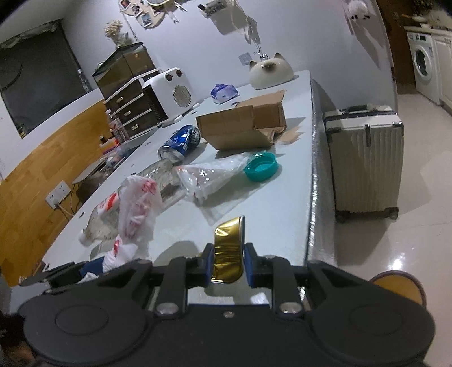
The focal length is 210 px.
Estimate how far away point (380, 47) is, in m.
0.55
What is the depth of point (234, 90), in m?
0.76
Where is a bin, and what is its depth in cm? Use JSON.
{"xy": [401, 287], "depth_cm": 47.4}
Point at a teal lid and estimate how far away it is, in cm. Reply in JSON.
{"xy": [261, 168], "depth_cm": 29.0}
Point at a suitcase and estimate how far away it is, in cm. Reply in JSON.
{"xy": [367, 158], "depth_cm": 72.7}
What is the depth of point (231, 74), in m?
0.91
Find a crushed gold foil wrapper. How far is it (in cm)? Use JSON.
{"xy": [228, 240], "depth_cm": 13.8}
